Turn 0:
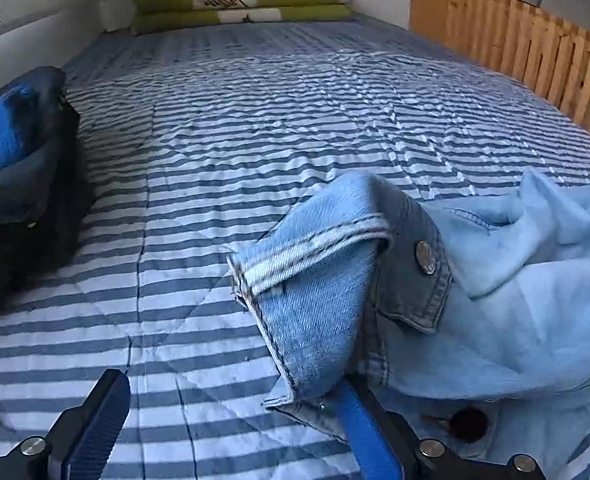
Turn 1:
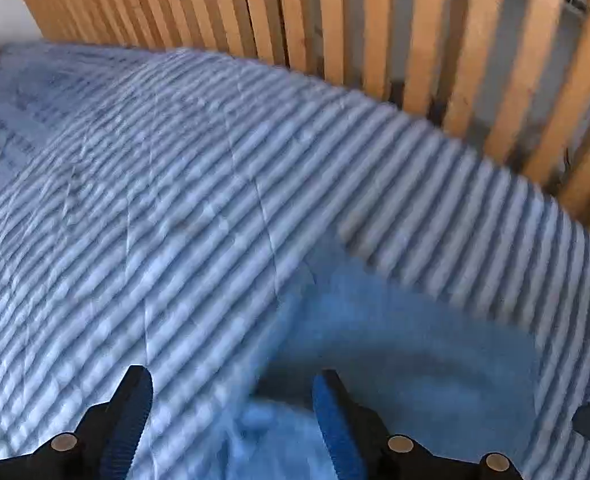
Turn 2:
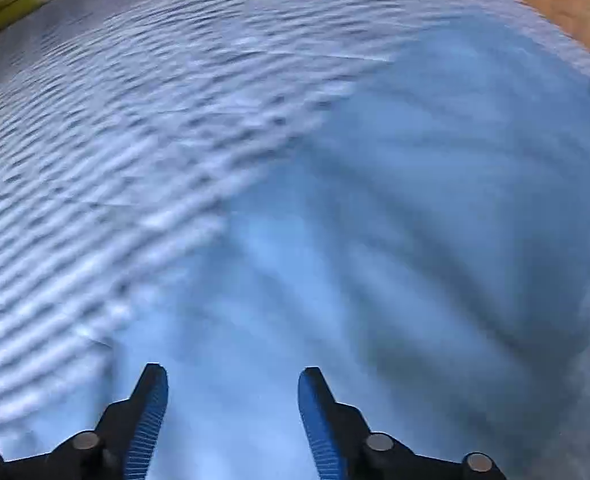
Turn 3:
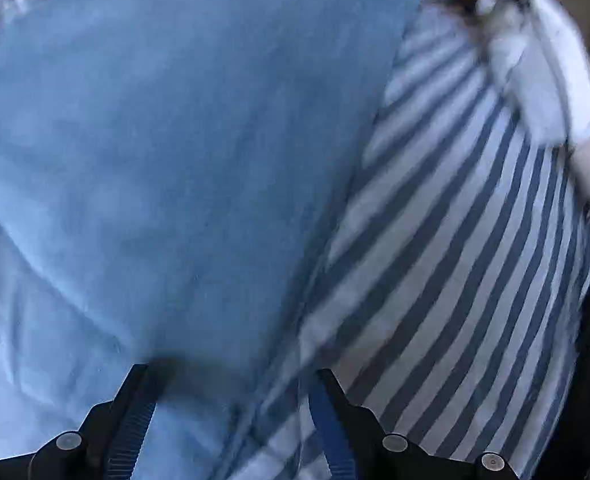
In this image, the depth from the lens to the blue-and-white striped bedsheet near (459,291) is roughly seventeen centimetres.
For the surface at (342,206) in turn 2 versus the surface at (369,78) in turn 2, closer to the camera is the surface at (342,206) in turn 2.
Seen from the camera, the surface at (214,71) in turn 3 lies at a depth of eighteen centimetres.
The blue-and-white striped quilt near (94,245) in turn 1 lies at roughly thirty centimetres from the camera.
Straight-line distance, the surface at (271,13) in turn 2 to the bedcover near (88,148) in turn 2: twenty-eight centimetres.
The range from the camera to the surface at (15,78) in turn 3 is fourteen centimetres.
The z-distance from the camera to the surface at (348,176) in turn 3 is eighteen centimetres.
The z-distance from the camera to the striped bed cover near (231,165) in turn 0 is thirty-five centimetres.
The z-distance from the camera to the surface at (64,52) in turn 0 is eighty-nine centimetres.
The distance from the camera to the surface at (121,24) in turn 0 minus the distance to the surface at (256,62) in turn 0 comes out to seventy-one centimetres.
